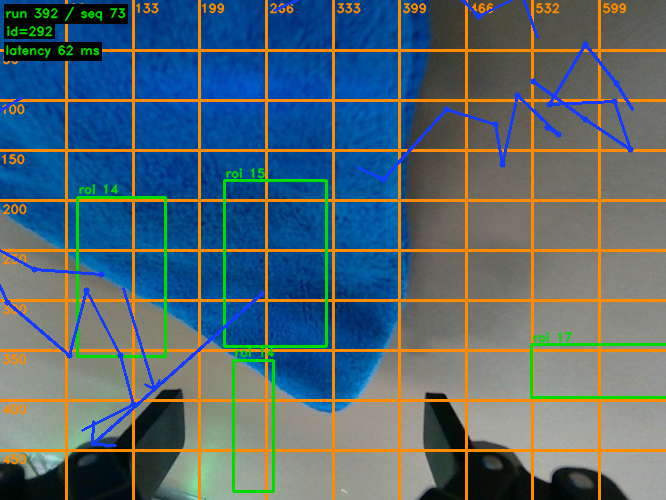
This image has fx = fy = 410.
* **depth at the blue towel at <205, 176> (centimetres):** 11.0
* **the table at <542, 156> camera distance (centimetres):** 10.8
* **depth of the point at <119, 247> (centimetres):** 13.5
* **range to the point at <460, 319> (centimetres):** 16.0
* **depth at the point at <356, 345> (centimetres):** 15.5
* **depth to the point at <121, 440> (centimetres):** 11.6
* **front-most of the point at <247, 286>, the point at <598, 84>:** point at <598, 84>
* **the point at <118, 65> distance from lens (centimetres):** 8.9
